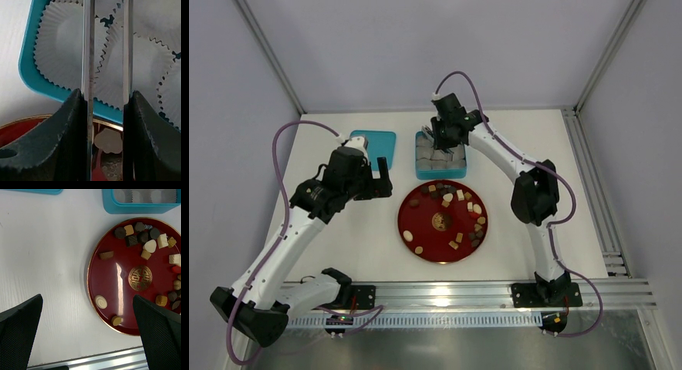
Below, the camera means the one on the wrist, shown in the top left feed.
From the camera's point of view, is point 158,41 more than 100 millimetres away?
Yes

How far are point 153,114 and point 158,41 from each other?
Roughly 135 millimetres

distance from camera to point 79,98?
Roughly 132 millimetres

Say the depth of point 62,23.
Roughly 267 millimetres

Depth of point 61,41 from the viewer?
Roughly 274 millimetres

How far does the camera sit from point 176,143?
Roughly 85 millimetres

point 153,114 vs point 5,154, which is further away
Point 153,114

